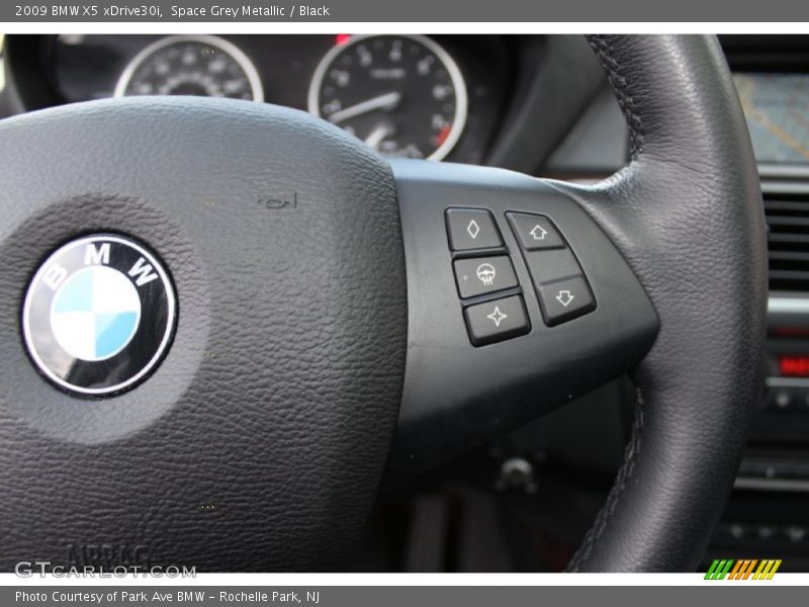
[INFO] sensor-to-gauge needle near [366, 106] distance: 73.4 cm
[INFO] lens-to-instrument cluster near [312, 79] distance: 74.0 cm
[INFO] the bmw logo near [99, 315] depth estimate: 42.4 cm
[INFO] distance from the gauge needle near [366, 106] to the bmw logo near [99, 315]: 33.3 cm
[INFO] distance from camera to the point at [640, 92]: 46.9 cm
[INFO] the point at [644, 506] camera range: 45.9 cm
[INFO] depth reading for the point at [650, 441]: 46.4 cm
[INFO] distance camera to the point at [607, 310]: 45.8 cm
